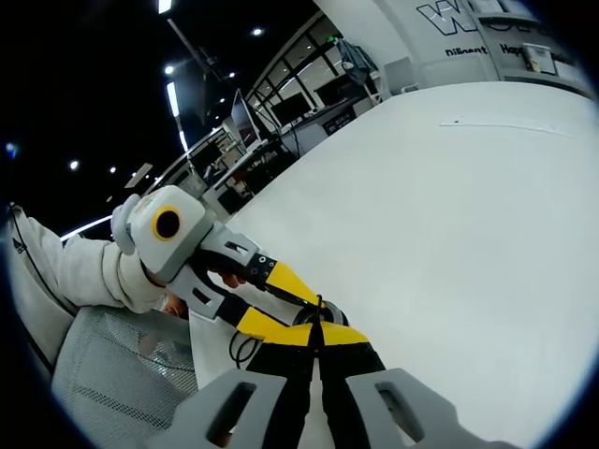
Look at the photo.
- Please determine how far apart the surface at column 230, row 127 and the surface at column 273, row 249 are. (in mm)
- approx. 5852 millimeters
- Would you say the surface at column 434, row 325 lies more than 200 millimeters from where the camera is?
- no
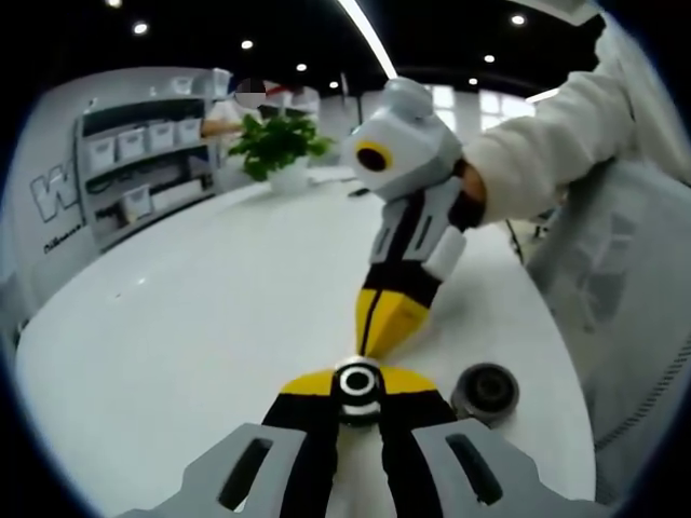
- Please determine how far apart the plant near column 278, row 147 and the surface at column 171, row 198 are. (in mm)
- approx. 1985 millimeters
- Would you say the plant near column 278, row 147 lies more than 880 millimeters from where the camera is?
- no
